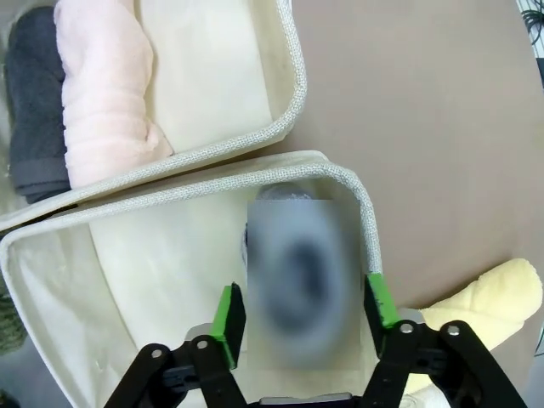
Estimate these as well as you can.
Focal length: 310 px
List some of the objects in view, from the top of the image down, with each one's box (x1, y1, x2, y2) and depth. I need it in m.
1. rolled pink towel: [54, 0, 173, 188], 0.203 m
2. white fabric basket: [0, 0, 306, 231], 0.202 m
3. rolled dark gray towel: [5, 7, 70, 204], 0.204 m
4. white fabric basket: [0, 152, 382, 408], 0.297 m
5. rolled yellow towel: [405, 259, 542, 394], 0.253 m

